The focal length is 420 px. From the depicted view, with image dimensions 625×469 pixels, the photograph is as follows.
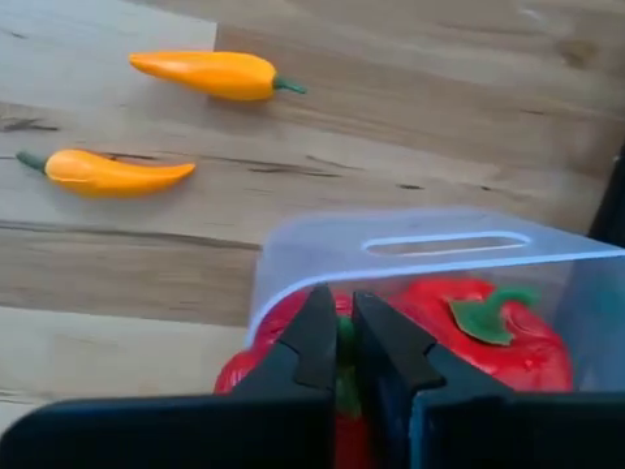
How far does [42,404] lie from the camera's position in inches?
7.96

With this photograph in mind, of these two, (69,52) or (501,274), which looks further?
(501,274)

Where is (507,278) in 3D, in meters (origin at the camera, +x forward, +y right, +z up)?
(0.221, 0.102, -0.023)

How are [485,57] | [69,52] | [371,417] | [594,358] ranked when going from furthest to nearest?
[594,358] → [485,57] → [69,52] → [371,417]

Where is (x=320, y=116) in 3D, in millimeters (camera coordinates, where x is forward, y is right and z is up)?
(181, 4, 50)

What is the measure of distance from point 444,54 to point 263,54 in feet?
0.252

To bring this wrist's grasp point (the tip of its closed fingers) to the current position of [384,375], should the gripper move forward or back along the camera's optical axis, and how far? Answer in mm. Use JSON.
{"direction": "back", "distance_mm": 36}

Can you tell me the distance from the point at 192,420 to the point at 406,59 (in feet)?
0.580

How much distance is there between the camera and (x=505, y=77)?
0.188m

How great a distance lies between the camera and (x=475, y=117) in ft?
0.628

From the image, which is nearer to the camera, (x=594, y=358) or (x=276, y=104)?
(x=276, y=104)

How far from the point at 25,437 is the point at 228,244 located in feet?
0.519

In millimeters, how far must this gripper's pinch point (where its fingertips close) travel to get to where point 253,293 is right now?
99

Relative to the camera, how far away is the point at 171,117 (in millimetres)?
171

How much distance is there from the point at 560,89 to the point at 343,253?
0.415 ft

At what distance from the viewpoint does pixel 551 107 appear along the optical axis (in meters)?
0.196

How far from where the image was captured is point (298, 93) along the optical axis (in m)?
0.176

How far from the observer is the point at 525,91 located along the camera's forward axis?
19.1 cm

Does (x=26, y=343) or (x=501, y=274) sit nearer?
(x=26, y=343)

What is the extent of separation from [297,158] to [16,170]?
114 mm

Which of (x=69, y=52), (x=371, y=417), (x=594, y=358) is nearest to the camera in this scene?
(x=371, y=417)

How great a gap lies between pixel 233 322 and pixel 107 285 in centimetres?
5.9

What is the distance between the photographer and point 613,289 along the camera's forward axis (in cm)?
20.6

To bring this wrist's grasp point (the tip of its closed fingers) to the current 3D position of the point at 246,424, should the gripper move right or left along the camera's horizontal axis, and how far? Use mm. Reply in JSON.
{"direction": "left", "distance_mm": 16}

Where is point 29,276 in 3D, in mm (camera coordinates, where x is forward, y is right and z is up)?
(182, -123, -18)

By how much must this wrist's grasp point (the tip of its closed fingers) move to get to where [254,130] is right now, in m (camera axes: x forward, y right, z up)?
(0.069, -0.035, 0.062)

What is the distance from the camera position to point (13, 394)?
0.198m
